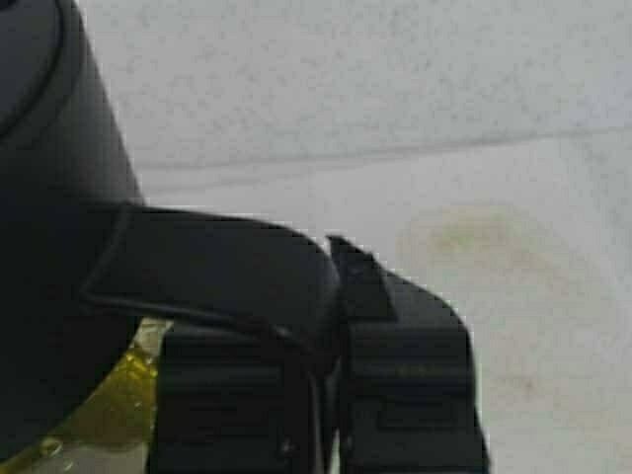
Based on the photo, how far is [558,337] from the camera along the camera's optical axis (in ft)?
0.72

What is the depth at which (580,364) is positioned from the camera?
0.21 metres

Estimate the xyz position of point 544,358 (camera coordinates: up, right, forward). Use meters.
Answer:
(-0.047, 0.068, 0.216)

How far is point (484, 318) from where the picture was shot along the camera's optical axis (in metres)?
0.23

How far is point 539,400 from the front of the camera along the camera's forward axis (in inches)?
8.17

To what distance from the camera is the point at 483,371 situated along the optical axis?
0.704 feet

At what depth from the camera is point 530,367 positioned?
8.44 inches

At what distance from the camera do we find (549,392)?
20.9 cm

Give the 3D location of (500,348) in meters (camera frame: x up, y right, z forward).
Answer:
(-0.044, 0.054, 0.220)

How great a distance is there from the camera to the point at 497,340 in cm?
22.1

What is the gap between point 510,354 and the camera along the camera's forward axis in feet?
0.71
